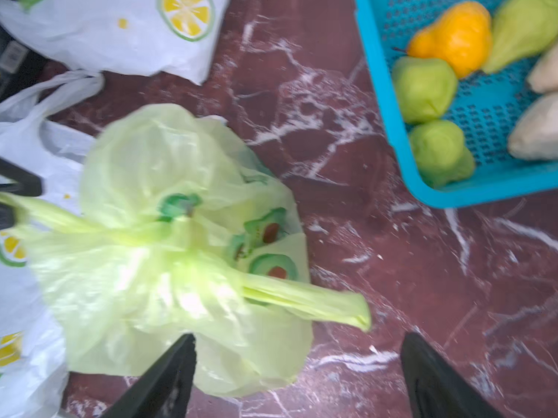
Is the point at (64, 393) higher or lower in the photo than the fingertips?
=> lower
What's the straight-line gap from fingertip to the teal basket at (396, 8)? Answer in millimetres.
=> 373
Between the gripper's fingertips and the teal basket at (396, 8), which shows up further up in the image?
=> the teal basket at (396, 8)
